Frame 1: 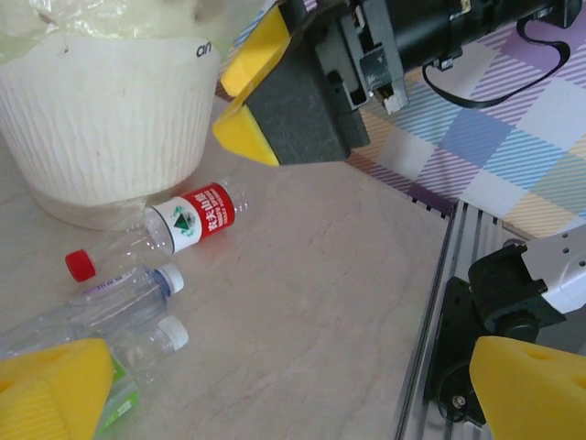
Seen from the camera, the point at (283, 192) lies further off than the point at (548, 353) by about 50 cm.
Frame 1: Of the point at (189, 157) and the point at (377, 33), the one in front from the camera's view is the point at (377, 33).
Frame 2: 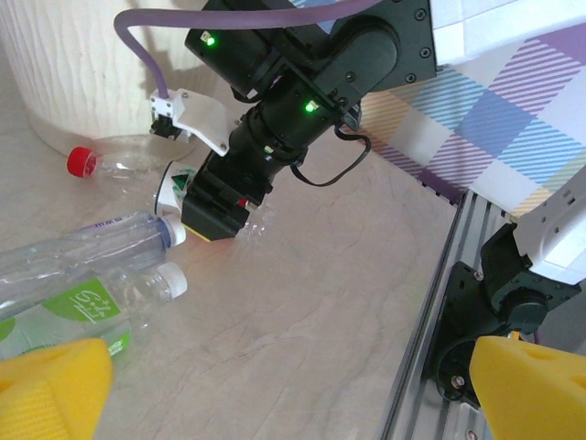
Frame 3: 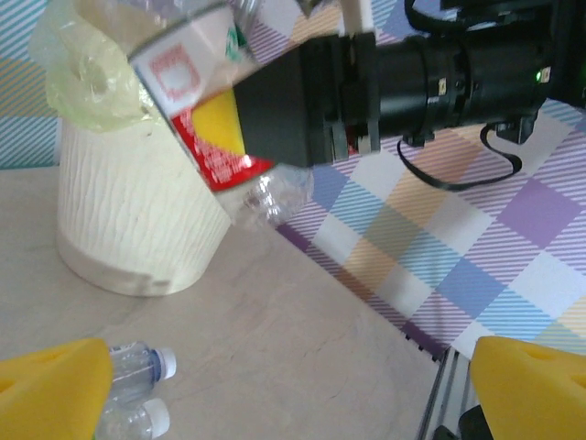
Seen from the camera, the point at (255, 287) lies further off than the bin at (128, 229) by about 20 cm.
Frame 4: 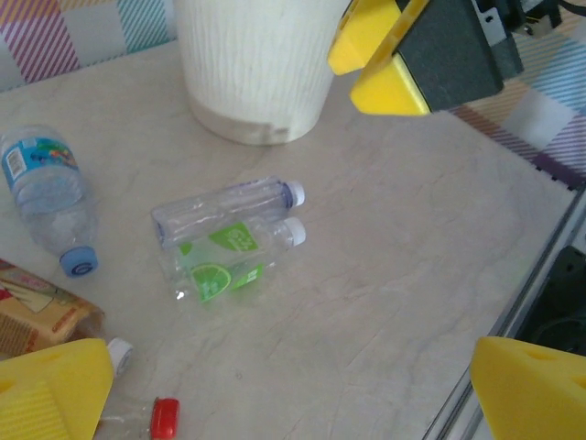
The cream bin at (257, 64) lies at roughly 42 cm from the camera.
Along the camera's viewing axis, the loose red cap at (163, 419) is 28 cm out.
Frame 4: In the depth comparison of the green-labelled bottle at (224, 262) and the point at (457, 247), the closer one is the green-labelled bottle at (224, 262).
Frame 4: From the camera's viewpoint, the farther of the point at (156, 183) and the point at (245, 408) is the point at (156, 183).
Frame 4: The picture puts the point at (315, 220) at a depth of 47 cm.
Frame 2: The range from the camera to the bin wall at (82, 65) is 32 cm.
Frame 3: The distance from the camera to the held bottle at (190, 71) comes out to 19 cm.
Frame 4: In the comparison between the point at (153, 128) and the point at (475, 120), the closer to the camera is the point at (153, 128).
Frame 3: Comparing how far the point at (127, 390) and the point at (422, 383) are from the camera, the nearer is the point at (127, 390).
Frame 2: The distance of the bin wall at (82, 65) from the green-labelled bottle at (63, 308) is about 21 cm.
